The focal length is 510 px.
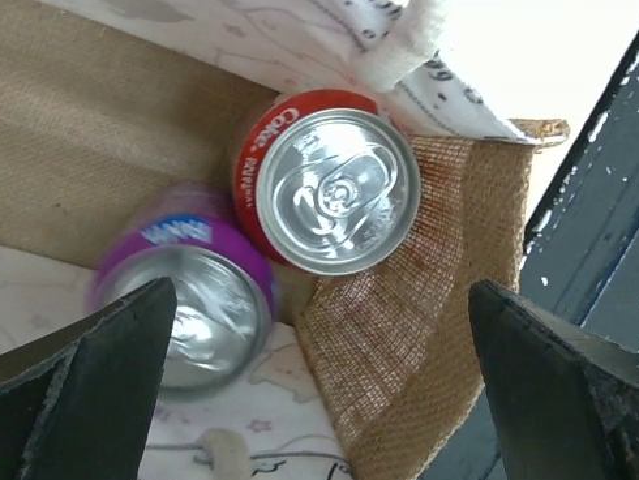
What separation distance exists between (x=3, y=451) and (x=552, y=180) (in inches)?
12.10

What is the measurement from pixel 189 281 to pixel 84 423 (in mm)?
70

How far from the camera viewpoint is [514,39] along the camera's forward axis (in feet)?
0.921

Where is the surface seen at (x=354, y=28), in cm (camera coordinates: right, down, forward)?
(1.0, -5.9, 14.0)

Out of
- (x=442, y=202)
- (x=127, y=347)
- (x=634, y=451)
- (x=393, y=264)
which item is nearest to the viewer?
(x=634, y=451)

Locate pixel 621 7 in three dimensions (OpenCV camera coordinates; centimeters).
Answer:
(17.4, -13.4, 28.8)

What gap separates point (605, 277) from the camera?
1.077 ft

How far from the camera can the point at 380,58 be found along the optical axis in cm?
13.5

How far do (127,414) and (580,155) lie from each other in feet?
0.958

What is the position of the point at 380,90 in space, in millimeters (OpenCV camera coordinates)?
(18, -45, 152)

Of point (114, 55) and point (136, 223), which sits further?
point (114, 55)

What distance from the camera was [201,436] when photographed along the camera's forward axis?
163 mm

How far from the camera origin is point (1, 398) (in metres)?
0.072

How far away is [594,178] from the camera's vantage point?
0.311 m

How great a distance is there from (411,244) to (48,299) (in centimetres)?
15.9

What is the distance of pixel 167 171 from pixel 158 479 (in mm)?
157

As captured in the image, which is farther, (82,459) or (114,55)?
(114,55)

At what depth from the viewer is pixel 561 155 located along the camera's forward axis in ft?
0.998

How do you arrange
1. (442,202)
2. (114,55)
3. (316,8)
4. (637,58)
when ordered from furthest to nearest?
(637,58), (114,55), (442,202), (316,8)

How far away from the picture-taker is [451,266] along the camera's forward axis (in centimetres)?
16.5

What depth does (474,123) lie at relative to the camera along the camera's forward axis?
0.138 meters

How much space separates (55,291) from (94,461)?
6.01 inches
